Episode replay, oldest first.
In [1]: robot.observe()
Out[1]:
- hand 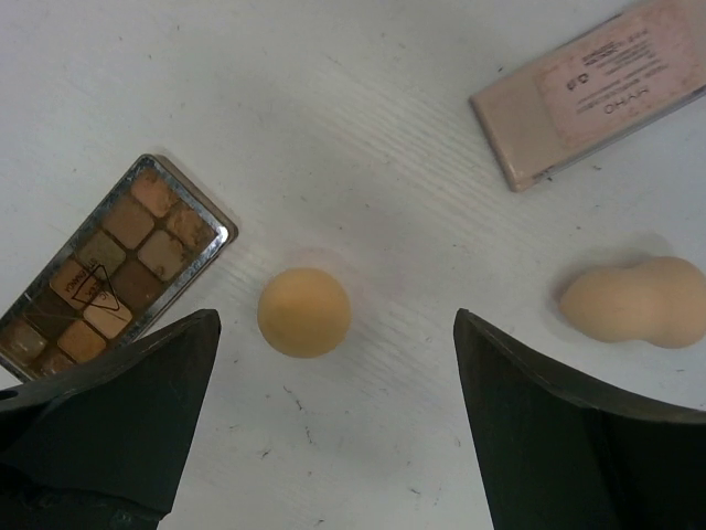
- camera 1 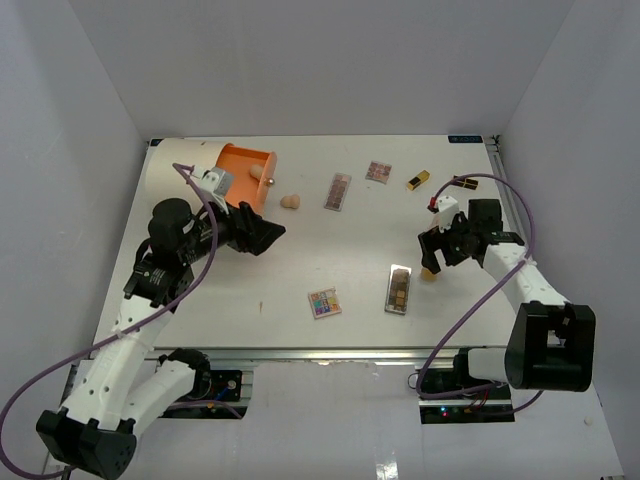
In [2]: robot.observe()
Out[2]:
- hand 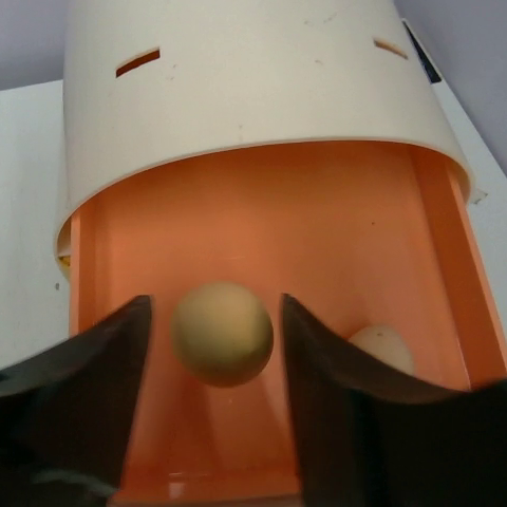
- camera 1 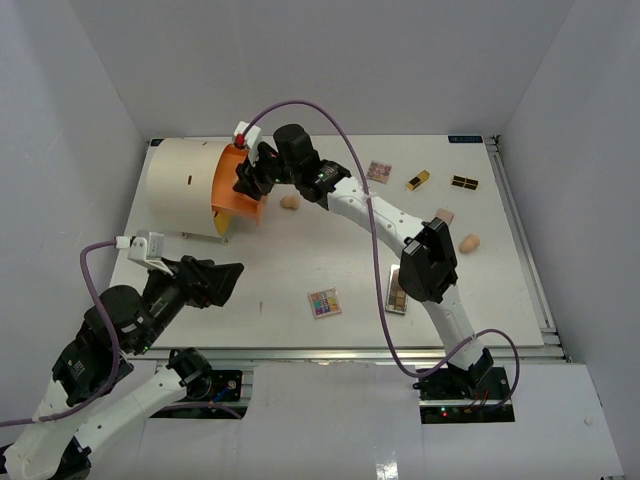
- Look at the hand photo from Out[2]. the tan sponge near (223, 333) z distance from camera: 13.8 centimetres
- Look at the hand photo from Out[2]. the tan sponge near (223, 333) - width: 3.6 centimetres
